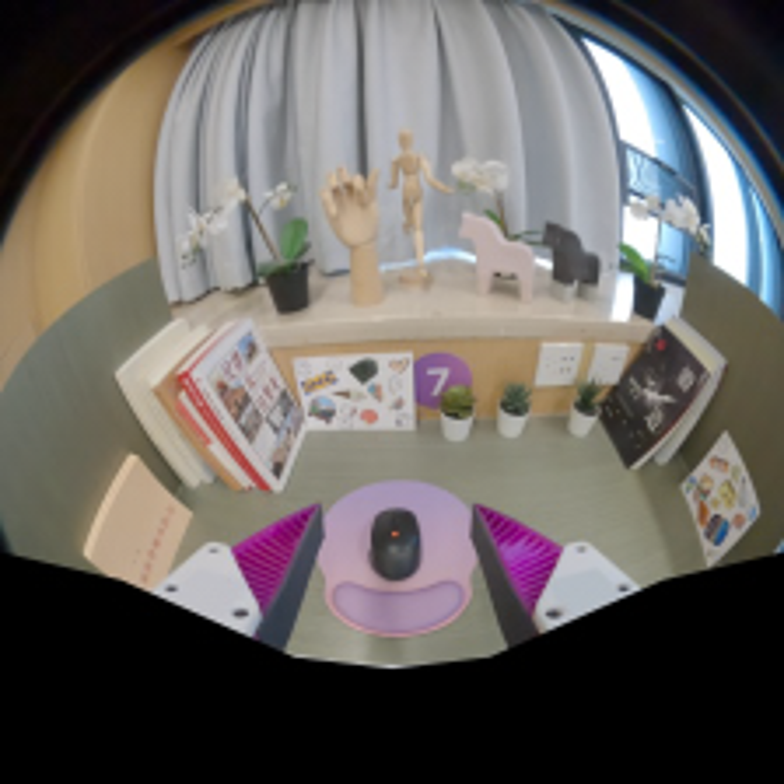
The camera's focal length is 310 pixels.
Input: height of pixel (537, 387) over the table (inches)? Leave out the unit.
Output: 2.8
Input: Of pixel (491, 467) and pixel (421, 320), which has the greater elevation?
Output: pixel (421, 320)
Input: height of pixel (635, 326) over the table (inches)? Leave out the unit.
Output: 8.2
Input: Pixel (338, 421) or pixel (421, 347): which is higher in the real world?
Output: pixel (421, 347)
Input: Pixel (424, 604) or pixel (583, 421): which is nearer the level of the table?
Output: pixel (424, 604)
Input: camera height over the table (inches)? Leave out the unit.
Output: 15.9
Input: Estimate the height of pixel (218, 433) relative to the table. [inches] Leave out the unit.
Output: 5.4
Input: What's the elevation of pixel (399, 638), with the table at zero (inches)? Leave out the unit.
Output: 0.0
